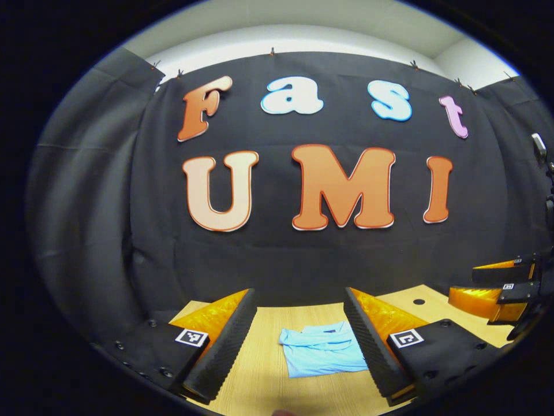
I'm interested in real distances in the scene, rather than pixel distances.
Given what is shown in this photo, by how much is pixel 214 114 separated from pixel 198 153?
201mm

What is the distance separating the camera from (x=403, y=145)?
53.8 centimetres

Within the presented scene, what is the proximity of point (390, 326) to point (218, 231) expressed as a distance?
65.8 cm

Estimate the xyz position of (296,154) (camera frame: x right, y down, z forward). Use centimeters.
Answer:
(6.0, -19.9, 58.0)

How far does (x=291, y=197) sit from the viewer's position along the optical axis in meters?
0.602

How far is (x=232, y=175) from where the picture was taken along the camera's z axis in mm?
632

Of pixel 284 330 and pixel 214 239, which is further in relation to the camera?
pixel 214 239

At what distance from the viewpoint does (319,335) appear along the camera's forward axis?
449 millimetres

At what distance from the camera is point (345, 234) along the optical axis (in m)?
0.590

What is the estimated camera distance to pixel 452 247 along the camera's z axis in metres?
0.548

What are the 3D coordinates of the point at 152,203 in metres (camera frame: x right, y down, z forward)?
(-0.602, -0.027, 0.742)

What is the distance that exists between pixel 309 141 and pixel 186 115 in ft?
2.033

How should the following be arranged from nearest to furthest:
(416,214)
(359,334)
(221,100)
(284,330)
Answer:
(359,334) < (284,330) < (416,214) < (221,100)

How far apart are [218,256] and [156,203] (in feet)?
1.387

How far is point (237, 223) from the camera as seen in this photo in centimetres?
63.7

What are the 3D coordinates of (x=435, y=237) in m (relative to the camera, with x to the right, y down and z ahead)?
(0.665, 0.142, 0.556)

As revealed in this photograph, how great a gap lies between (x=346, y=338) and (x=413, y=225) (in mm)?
524

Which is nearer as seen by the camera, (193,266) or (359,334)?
(359,334)

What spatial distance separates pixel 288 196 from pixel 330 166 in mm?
180

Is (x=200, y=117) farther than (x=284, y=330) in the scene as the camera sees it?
Yes

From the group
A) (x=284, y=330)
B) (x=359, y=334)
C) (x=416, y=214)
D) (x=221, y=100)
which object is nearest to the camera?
(x=359, y=334)

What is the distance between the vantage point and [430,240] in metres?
0.561

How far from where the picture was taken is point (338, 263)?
2.003 feet
